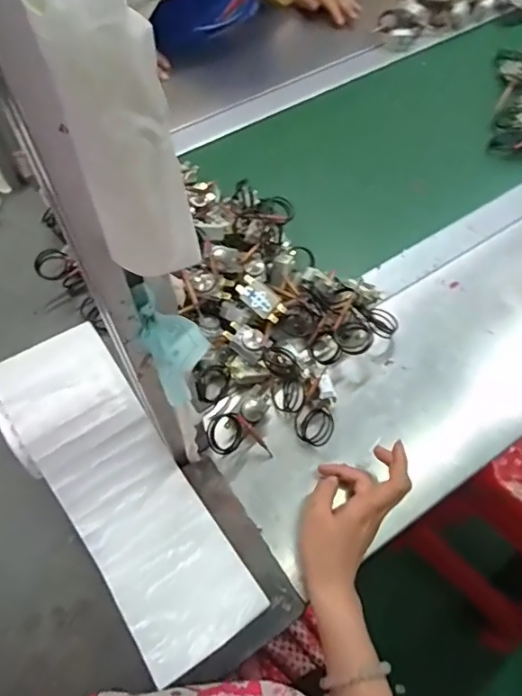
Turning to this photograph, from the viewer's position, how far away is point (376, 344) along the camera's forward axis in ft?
1.953

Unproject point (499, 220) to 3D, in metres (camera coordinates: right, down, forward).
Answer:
(0.334, -0.179, 0.703)

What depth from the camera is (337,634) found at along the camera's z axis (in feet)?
1.375

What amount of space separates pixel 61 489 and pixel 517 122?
2.628 feet

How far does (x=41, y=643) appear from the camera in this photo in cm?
43.0

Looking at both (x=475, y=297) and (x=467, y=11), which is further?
(x=467, y=11)

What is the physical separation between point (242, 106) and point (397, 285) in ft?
1.339

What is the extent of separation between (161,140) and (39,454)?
0.372 m

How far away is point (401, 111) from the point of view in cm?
82.9

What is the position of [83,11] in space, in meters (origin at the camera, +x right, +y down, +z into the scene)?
(-0.049, -0.092, 0.137)

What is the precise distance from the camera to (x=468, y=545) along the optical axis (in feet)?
3.934

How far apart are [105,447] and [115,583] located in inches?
4.70

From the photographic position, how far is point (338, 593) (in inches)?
16.95

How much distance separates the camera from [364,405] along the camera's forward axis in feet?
1.861

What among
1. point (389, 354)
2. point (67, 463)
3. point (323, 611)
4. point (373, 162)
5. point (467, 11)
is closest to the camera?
point (323, 611)

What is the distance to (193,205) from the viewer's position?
582 mm

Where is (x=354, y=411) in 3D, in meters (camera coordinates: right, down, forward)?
(0.104, 0.071, 0.565)

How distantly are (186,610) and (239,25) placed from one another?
1.014 m

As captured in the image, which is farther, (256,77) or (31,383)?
(256,77)

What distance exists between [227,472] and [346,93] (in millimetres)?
658

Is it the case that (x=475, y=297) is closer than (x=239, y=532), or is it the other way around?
(x=239, y=532)

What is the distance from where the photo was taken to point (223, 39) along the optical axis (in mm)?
954

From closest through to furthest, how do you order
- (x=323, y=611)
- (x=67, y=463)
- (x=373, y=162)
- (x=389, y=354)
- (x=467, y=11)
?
(x=323, y=611) < (x=67, y=463) < (x=389, y=354) < (x=373, y=162) < (x=467, y=11)
